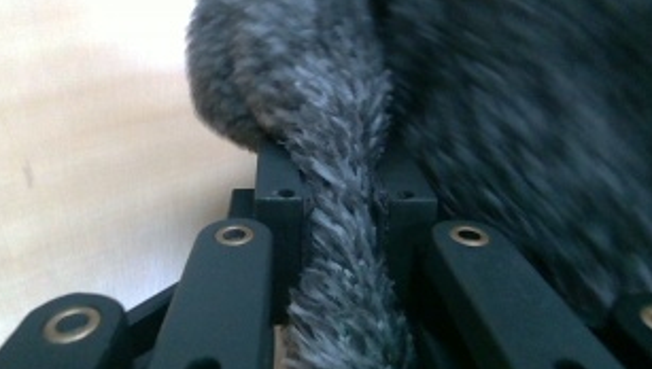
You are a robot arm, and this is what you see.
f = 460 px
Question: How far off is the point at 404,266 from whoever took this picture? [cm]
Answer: ~8.8 cm

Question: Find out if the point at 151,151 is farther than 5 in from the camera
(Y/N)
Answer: Y

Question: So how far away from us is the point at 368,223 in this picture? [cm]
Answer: ~8.8 cm

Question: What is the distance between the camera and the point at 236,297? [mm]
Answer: ~63 mm

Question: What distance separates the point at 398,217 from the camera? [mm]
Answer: ~86 mm

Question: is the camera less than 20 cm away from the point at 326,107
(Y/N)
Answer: Y

